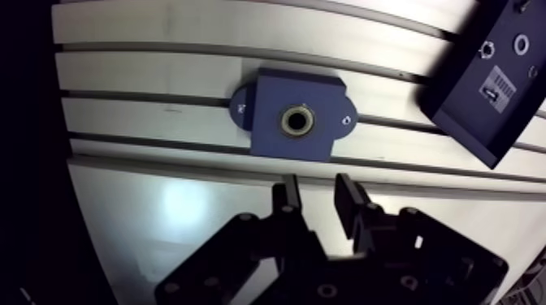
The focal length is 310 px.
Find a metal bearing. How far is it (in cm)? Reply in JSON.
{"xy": [298, 115], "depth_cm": 26.6}
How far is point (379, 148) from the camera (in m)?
0.309
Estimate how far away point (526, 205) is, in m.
0.344
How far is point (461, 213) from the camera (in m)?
0.345
